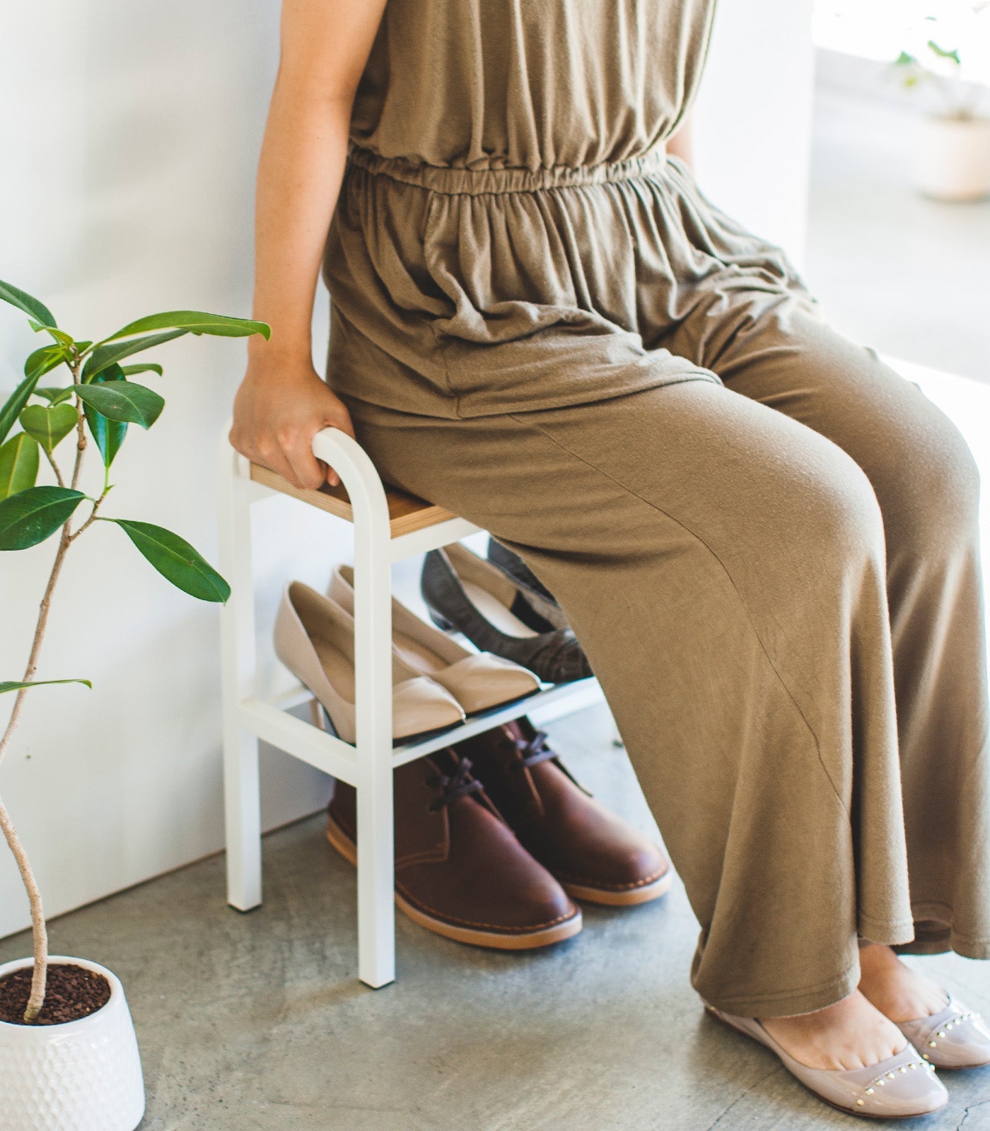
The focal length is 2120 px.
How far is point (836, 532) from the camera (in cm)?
166.9
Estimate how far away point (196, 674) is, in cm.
207.0
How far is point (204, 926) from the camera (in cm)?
201.7
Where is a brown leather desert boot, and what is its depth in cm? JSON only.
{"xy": [461, 861], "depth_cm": 200.4}
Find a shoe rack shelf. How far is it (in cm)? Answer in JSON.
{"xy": [373, 673], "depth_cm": 182.5}
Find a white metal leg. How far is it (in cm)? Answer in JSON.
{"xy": [373, 704], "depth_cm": 183.3}
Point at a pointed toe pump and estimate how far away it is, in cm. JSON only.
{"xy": [859, 1083], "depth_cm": 176.0}
